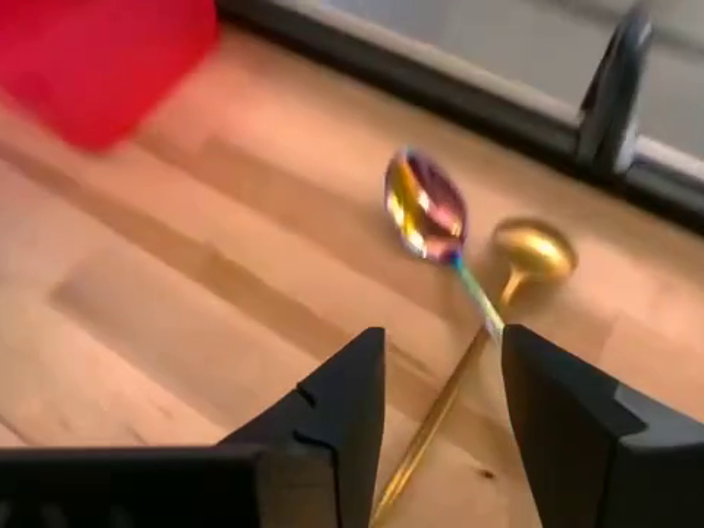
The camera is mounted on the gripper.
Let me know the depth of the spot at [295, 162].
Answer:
Maybe 25.7 centimeters.
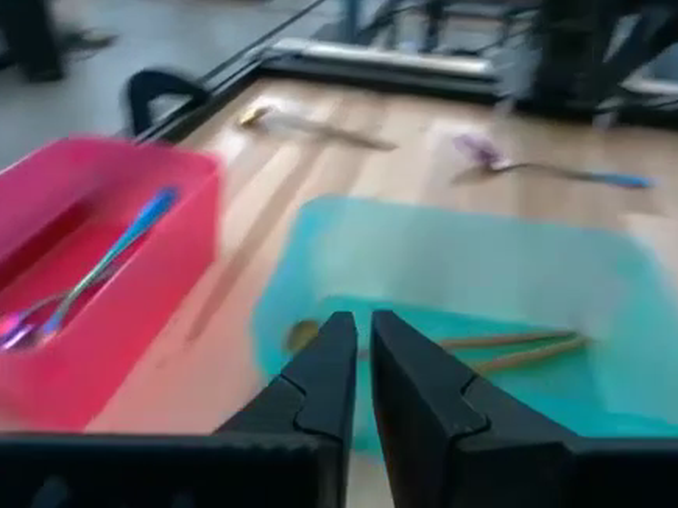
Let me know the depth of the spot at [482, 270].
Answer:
Maybe 30.6 centimeters.
